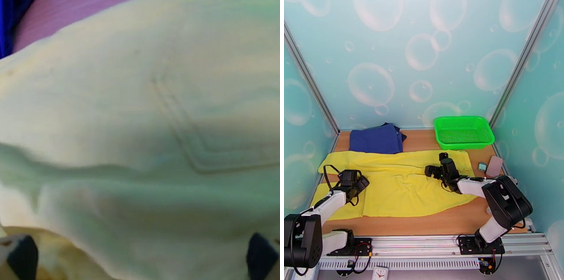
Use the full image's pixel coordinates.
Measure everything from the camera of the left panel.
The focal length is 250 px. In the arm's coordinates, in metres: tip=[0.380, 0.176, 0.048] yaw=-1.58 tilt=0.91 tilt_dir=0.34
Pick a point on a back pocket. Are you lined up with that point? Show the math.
Back pocket: pixel (254, 122)
Going straight down, the gripper lands at: (172, 243)
Gap right in the image: about 0.047 m
Gap up in the image: about 0.058 m
Image right, in the arm's axes = (cos(yaw), sin(yaw)) = (cos(-1.58), sin(-1.58)) = (-0.009, -1.000)
Image up, in the arm's axes = (-sin(yaw), cos(yaw)) = (1.000, -0.009)
Move = gap right * image right + gap up * image up = 0.047 * (-0.009, -1.000) + 0.058 * (1.000, -0.009) = (0.058, -0.048) m
New position = tip + move = (0.380, 0.176) + (0.058, -0.048) = (0.438, 0.128) m
Distance to move = sqrt(0.058^2 + (-0.048)^2) = 0.075 m
Lined up (within 0.02 m)? 0.075 >= 0.02, so no
